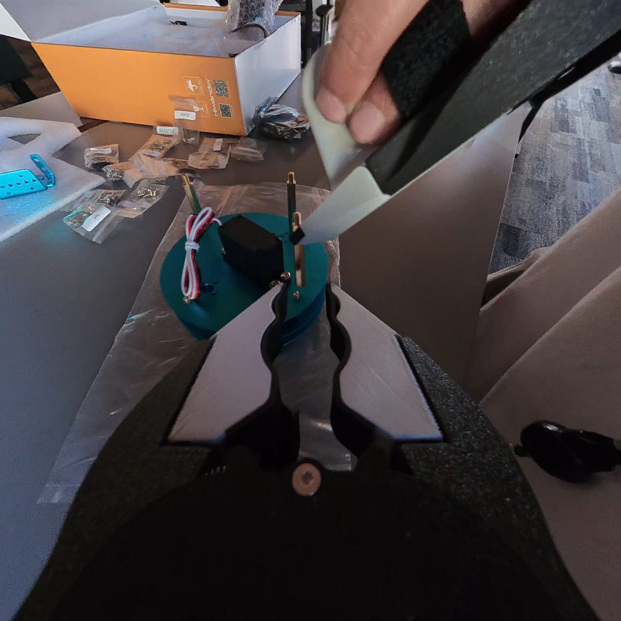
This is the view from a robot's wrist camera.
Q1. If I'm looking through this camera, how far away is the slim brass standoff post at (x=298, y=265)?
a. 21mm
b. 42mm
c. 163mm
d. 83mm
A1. c

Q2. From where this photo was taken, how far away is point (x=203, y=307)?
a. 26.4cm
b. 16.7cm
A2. b

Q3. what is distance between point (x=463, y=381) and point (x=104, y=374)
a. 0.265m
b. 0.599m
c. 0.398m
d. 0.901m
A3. a

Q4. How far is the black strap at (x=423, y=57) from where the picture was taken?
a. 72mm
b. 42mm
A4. a

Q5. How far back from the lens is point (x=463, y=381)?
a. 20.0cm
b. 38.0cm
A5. a

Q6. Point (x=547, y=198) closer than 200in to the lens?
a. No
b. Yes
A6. b

